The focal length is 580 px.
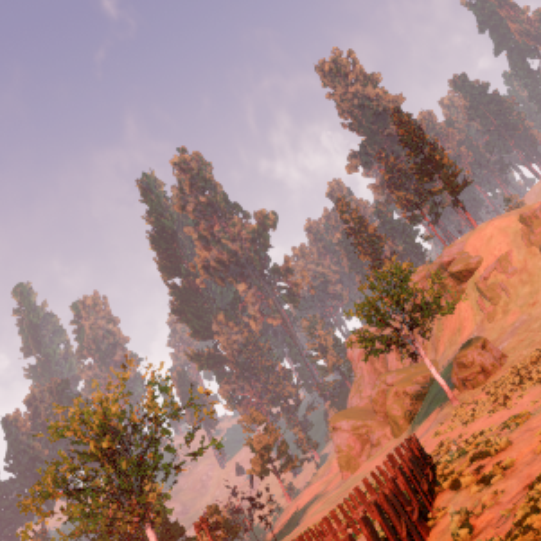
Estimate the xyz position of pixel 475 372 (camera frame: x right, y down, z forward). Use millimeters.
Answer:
(13631, 6342, 38051)

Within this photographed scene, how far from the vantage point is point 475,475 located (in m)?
12.6

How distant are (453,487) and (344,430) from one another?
148ft

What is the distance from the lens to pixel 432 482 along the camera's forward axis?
1395 centimetres

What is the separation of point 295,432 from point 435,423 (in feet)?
157

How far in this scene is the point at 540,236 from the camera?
48.3 m

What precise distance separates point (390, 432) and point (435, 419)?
14480mm

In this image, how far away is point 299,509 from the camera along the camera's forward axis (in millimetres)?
63715

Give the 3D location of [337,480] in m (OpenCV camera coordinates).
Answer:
(7.05, 19.86, 60.26)

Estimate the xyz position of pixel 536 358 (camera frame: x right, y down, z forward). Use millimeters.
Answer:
(16103, 4986, 34334)

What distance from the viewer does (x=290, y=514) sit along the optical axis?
227ft

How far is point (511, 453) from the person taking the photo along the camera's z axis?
12.1 meters

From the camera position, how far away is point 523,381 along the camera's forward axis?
32308mm

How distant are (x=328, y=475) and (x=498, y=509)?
63.0 m

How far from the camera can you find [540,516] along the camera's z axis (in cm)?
800

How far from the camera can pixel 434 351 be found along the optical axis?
58054 millimetres
